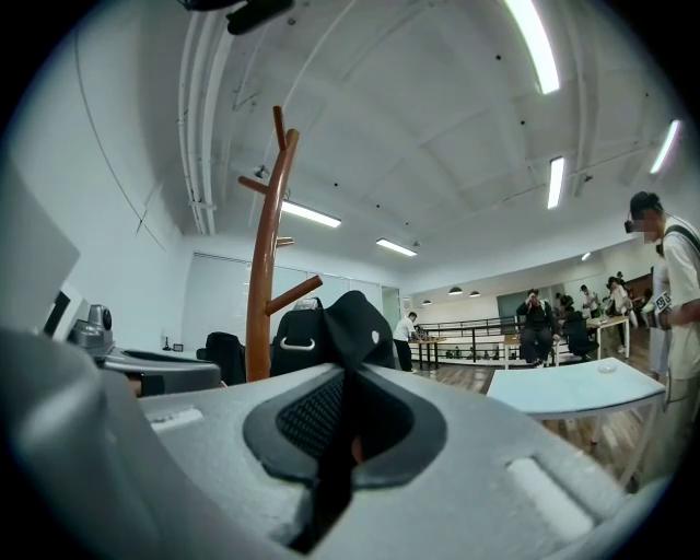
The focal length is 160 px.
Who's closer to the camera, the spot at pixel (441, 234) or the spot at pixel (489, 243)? the spot at pixel (489, 243)
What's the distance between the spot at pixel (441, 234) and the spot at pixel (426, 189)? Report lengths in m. about 2.01 metres
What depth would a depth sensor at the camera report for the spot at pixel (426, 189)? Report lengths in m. about 2.87 metres
